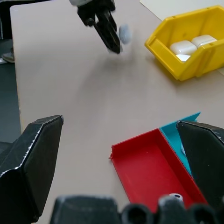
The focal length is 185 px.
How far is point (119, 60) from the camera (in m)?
0.385
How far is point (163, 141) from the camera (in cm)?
23.9
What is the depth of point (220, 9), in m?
0.360
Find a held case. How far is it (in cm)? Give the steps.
Pixel: (124, 34)
Edges: (125, 24), (125, 44)
Size in pixels = 44 - 24 = 20 px
Real size ~ 3.7 cm
Distance from the camera = focal length * real size / size in pixels = 185 * 3.7 / 20 = 34.2 cm
